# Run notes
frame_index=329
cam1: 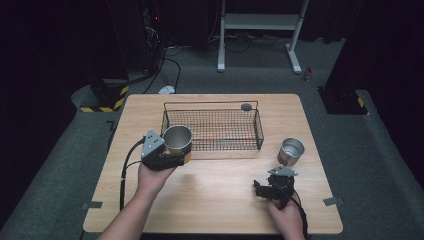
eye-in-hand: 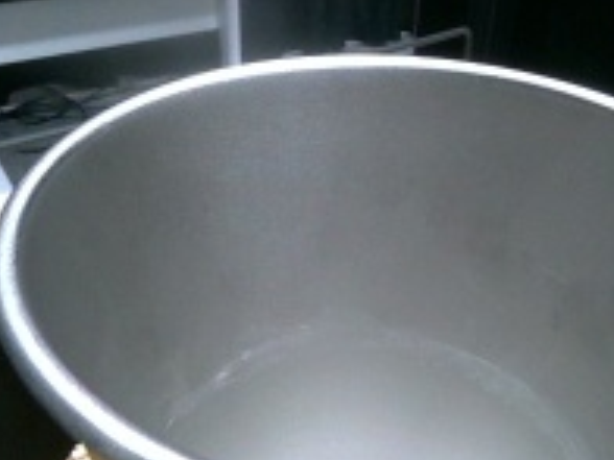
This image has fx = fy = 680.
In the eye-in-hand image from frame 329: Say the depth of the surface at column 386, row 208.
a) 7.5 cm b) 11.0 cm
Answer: b
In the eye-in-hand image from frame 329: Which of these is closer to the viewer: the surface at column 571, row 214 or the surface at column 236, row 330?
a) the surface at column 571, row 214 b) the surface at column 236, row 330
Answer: a
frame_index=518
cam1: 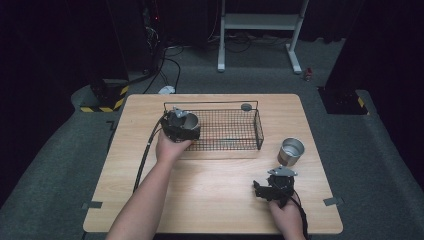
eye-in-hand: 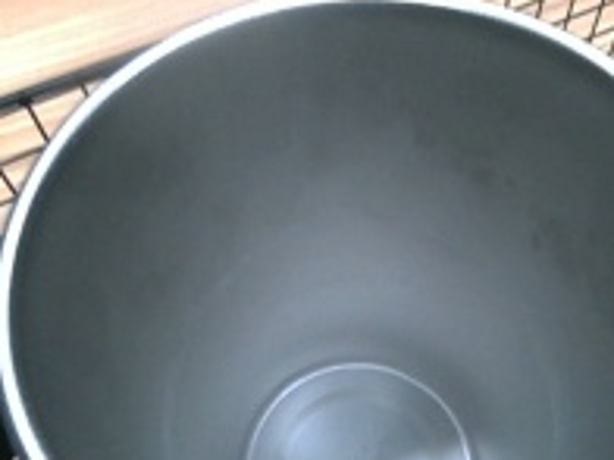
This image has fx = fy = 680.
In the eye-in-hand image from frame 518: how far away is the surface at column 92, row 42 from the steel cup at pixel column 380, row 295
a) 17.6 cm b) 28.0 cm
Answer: a
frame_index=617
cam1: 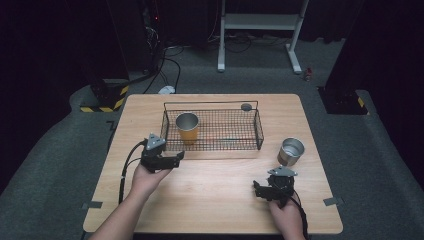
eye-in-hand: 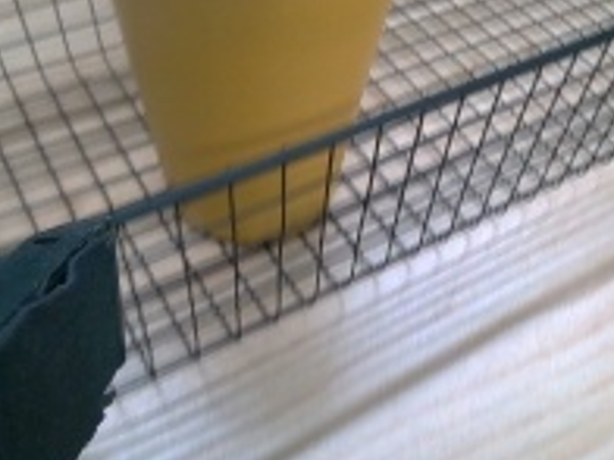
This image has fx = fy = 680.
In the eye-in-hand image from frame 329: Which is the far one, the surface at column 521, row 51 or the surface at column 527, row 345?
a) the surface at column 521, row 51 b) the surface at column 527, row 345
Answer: a
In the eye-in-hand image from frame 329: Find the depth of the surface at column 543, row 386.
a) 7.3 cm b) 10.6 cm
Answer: b
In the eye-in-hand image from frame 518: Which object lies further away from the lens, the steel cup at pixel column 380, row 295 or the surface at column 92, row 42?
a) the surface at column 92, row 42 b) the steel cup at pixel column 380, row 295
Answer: a
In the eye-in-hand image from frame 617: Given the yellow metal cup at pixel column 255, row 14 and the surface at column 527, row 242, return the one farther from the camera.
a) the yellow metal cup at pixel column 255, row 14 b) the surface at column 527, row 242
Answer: b
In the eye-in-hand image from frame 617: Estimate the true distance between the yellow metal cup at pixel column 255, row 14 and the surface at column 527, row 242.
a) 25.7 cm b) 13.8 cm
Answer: b
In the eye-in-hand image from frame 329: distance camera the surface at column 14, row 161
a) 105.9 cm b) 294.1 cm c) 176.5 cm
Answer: c
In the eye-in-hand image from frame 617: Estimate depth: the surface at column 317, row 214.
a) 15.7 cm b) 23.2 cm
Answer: b
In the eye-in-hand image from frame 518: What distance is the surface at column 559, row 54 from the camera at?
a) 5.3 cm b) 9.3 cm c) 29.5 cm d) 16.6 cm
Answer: b
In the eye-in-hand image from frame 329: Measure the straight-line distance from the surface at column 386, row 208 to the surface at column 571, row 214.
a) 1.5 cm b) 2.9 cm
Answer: b
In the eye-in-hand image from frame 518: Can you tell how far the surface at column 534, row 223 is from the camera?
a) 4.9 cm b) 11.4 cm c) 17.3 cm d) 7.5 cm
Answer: b
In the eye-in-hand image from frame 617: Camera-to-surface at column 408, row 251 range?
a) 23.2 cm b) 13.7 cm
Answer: a
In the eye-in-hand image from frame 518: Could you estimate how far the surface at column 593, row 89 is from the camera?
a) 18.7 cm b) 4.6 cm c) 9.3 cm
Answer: c
